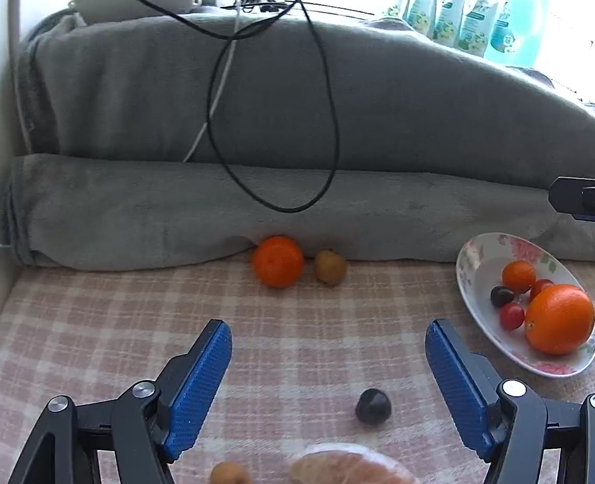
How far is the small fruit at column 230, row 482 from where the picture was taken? 138 millimeters.
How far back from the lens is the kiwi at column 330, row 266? 269 millimeters.
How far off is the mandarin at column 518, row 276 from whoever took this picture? 262 millimeters.
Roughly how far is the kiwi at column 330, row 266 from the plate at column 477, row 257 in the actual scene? 153 millimeters.
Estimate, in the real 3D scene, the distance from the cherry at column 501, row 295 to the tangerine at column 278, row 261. 208 millimeters.
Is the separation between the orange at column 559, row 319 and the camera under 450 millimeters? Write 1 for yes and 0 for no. 1
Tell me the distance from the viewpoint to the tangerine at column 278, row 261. 255 millimeters.
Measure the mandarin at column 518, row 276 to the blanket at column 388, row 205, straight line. 151 millimeters.
